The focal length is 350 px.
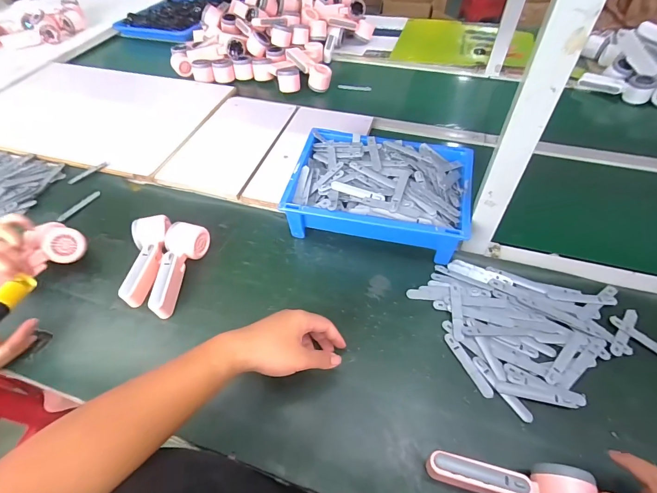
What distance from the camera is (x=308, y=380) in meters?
0.479

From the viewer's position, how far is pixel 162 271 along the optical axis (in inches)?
21.84

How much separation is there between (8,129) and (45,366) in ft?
2.591

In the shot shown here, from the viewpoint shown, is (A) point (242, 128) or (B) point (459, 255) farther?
(A) point (242, 128)

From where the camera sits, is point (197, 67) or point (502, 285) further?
point (197, 67)

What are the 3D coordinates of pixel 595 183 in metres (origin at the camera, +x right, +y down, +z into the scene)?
(1.147, -0.270, 1.495)

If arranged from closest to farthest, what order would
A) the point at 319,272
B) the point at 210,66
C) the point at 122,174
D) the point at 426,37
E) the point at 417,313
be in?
the point at 417,313
the point at 319,272
the point at 122,174
the point at 210,66
the point at 426,37

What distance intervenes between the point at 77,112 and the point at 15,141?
0.554 feet

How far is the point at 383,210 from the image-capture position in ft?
1.823

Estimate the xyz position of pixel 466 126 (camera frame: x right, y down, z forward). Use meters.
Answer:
(0.333, -0.290, 0.841)

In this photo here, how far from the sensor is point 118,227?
0.673 m

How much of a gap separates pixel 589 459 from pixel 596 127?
983 mm

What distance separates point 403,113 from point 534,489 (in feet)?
2.659

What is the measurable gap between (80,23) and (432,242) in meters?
1.425

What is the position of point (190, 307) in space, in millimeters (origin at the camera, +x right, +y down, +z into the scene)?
(-224, 99, 563)

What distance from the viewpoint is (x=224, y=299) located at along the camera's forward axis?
1.877 ft

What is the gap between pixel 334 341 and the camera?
478mm

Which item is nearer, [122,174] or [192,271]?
[192,271]

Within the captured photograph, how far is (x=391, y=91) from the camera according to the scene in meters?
0.949

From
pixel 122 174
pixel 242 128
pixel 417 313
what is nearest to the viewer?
pixel 417 313

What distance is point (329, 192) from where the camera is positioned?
598 mm

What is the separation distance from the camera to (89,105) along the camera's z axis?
1.012m

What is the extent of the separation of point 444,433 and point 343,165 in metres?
0.433
